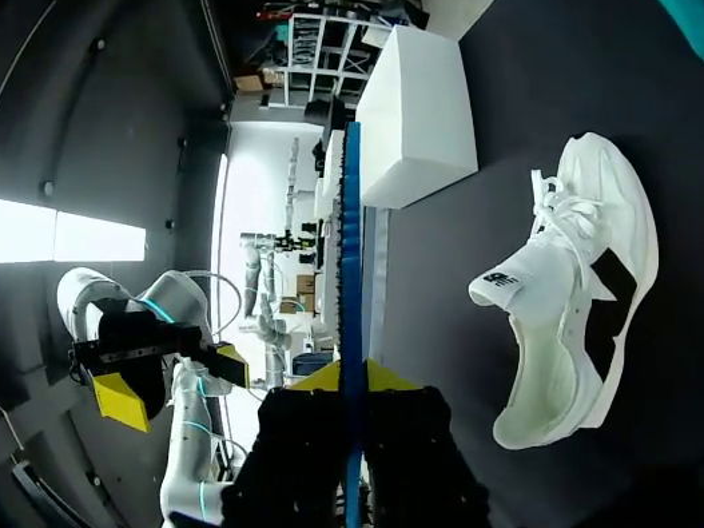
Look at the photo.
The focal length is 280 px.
Of pixel <585, 202> and pixel <162, 84>, the camera is closer to pixel <585, 202>.
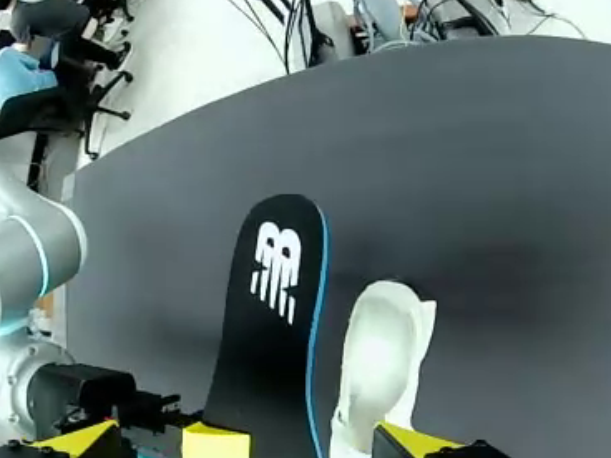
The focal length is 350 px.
Of pixel <425, 97> and pixel <118, 186>, the camera is closer to pixel <425, 97>.
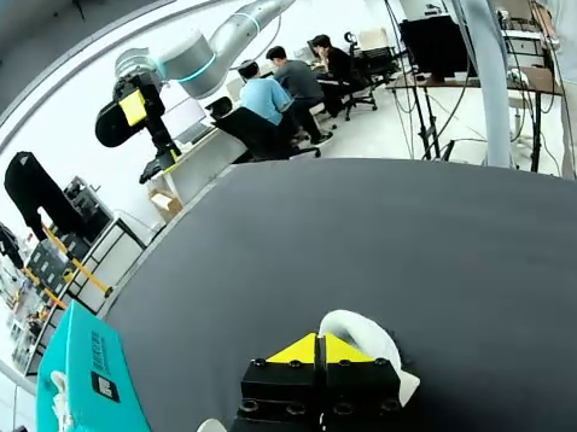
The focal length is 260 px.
Of pixel <439, 247> and pixel <365, 128>, the camera is closer to pixel <439, 247>.
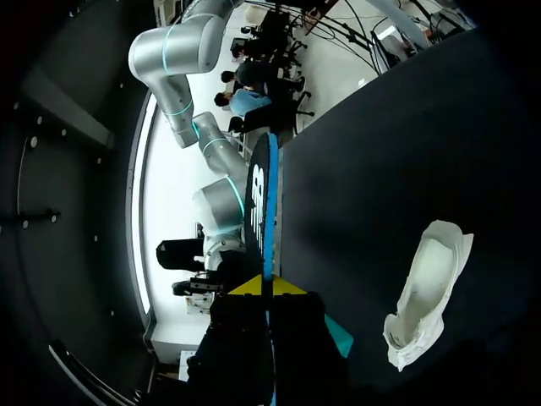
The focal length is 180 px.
Of pixel <324, 178> and pixel <373, 325>, the camera is closer to pixel <373, 325>.
